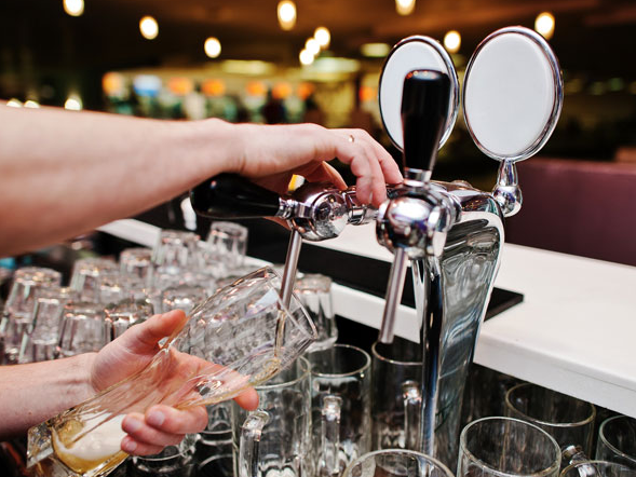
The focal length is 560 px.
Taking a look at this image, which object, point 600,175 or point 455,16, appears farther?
point 455,16

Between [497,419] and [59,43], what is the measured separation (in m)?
12.0

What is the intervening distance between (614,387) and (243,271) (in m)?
0.69

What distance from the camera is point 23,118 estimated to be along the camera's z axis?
0.44 meters

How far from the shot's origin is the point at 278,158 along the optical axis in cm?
54

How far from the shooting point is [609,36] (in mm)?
10070

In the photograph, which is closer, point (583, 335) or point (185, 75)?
point (583, 335)

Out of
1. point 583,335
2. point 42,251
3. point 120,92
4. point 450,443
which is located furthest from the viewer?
point 120,92

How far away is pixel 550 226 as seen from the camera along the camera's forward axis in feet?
8.27

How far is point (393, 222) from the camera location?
46 centimetres

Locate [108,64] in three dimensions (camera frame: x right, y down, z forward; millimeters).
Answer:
(-5411, -4506, 14304)

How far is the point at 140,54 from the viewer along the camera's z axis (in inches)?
491

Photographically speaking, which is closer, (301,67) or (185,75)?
(301,67)

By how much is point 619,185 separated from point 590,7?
6.31 metres

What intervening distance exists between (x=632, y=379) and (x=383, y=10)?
810 centimetres

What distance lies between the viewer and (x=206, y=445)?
90 cm

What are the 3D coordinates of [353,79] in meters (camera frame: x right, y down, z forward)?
(1.16, -5.20, 18.07)

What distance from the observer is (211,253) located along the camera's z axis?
1.29 m

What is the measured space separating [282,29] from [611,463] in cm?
1013

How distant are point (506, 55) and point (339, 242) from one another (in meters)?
0.81

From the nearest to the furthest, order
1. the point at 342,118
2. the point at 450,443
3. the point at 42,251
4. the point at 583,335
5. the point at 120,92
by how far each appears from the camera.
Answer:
the point at 450,443
the point at 583,335
the point at 42,251
the point at 342,118
the point at 120,92

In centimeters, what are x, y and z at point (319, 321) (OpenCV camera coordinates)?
(0, 14, 95)

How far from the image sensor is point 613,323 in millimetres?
902
